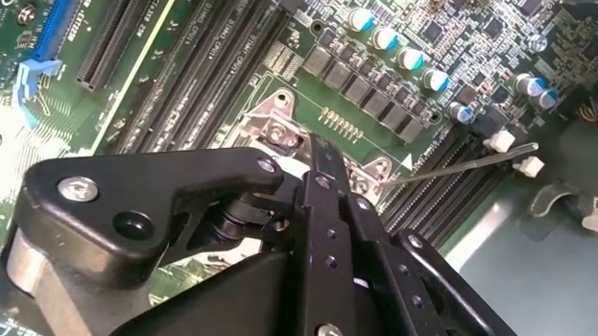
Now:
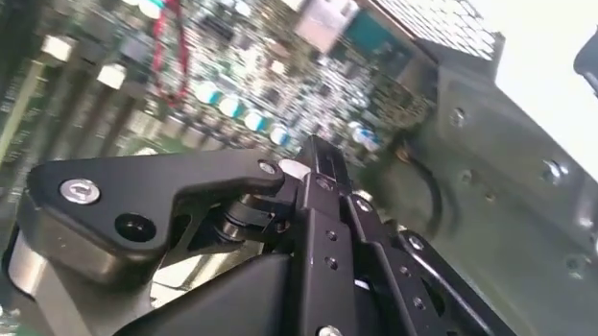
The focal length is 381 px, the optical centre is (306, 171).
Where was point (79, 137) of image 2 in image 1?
[209, 71]
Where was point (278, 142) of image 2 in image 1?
[437, 89]
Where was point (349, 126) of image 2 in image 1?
[517, 78]
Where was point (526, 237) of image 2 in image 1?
out of view
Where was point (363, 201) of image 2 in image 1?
on the gripper
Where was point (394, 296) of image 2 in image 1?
on the gripper
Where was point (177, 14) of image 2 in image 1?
out of view
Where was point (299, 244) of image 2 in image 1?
on the gripper
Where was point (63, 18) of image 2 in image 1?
out of view
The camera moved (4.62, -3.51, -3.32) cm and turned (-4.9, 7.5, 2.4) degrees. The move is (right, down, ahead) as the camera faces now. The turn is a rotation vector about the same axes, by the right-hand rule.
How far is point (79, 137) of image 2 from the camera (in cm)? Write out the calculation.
Match in image 1: (209, 71)
Lens distortion: small
Corrected for the turn = (209, 71) rotated by (4.9, -7.5, -2.4) degrees = (145, 35)
Shift in y = 35 − 137 = -102 px
Pixels from centre = 35 − 171 = -136 px
Depth = (focal length × move down − pixels from centre × move ahead) ÷ shift = (381 × (-3.51) − (-136) × (-3.32)) ÷ (-102) = (-1337.31 − 451.52) ÷ (-102) = -1788.83 ÷ (-102) = 17.5 cm
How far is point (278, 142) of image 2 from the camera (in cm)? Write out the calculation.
Match in image 1: (437, 89)
Lens distortion: small
Corrected for the turn = (437, 89) rotated by (4.9, -7.5, -2.4) degrees = (381, 53)
Shift in x = 381 − 278 = 103 px
Pixels from centre = 381 − 306 = 75 px
Depth = (focal length × move right − pixels from centre × move ahead) ÷ shift = (381 × 4.62 − 75 × (-3.32)) ÷ 103 = (1760.22 − (-249)) ÷ 103 = 2009.22 ÷ 103 = 19.5 cm
